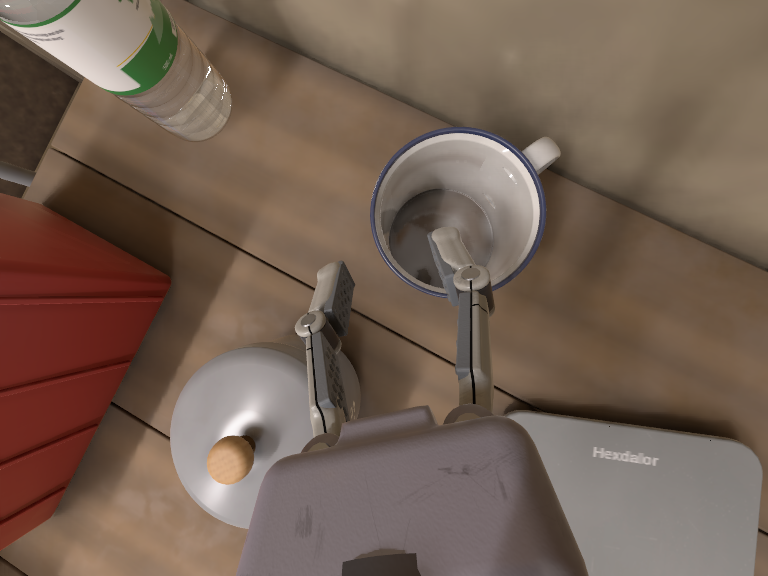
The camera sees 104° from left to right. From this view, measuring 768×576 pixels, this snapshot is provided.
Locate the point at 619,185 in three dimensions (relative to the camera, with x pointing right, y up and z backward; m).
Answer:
(0.166, 0.072, -0.211)

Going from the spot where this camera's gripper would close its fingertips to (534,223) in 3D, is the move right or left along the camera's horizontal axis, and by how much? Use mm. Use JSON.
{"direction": "right", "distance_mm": 74}

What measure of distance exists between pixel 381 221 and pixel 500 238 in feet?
0.297

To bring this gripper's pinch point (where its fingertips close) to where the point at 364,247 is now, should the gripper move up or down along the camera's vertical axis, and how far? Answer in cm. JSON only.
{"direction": "up", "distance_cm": 2.7}

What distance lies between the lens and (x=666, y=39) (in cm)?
11.9

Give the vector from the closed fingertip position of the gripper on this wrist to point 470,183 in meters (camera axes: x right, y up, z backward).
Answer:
(0.057, 0.068, -0.077)

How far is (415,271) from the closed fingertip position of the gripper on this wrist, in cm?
10.3

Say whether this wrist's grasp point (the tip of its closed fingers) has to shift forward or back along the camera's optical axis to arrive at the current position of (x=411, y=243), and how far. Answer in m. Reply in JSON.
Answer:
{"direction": "forward", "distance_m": 0.101}

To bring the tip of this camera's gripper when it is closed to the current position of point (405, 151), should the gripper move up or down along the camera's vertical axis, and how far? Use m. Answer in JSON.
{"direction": "up", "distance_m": 0.067}

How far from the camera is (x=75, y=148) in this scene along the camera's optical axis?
0.260 metres

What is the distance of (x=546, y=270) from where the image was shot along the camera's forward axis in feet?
0.738

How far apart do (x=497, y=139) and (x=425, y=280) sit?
10.7cm

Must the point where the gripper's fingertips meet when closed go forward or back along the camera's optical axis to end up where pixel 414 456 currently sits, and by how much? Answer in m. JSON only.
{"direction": "back", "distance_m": 0.077}

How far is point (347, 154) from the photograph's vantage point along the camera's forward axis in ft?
0.786

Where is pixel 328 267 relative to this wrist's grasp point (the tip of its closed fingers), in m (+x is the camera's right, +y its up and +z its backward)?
(-0.028, 0.005, -0.007)

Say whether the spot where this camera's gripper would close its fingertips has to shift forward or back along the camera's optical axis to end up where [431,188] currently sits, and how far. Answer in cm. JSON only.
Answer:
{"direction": "forward", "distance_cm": 9.8}

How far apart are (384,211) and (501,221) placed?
0.083 meters

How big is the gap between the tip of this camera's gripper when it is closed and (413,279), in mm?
30

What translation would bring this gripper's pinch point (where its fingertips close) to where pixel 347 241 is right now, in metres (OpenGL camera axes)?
(-0.032, 0.032, -0.108)

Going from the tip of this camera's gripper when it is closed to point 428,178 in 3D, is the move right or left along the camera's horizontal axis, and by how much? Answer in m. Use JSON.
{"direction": "right", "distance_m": 0.028}
